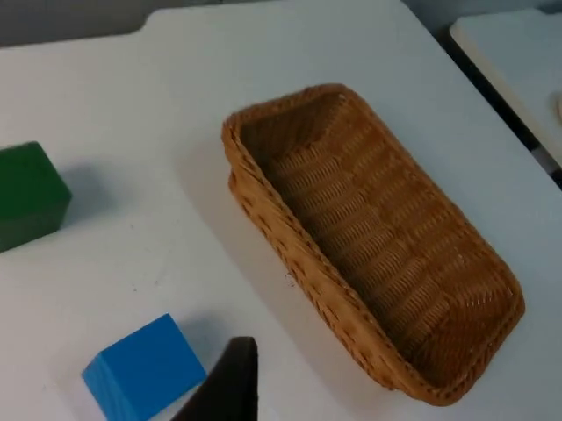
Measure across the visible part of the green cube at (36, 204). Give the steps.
Physical span ≈ 6.9 cm
Edge pixels: (36, 142), (36, 239)
Span in pixels = 239 - 142 = 97 px
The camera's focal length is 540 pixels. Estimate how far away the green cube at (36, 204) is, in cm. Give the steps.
Distance from the camera = focal length * physical span / span in pixels = 540 * 6.9 / 97 = 38.4 cm
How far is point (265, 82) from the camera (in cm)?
63.5
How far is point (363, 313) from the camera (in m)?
0.422
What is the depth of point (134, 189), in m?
0.465
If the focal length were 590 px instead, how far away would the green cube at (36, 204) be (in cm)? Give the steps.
Distance from the camera = focal length * physical span / span in pixels = 590 * 6.9 / 97 = 42.0 cm
